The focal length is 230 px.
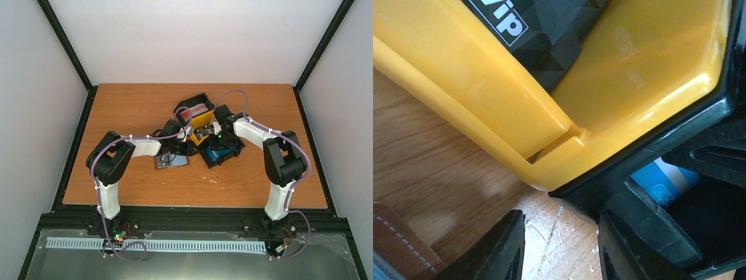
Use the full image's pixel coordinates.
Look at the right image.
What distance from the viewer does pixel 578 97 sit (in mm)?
92

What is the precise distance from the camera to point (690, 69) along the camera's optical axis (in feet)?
0.211

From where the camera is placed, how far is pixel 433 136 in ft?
0.294

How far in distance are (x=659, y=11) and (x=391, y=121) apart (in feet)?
0.363

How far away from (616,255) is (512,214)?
4.0cm

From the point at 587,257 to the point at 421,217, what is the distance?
9.5cm

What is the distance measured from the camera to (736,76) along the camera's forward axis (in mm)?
70

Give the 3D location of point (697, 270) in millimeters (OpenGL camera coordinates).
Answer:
(73, -68, -118)

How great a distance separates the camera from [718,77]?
0.217 feet

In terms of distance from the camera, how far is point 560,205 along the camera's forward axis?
125 mm

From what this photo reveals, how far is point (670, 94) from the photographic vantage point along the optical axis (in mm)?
66

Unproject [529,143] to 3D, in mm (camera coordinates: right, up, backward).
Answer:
(-9, -1, -75)

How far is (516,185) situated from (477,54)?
6.7 centimetres

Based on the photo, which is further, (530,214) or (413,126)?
(530,214)

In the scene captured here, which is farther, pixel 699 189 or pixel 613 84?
pixel 699 189

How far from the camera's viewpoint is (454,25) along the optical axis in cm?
5.7

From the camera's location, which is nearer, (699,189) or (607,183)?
(607,183)
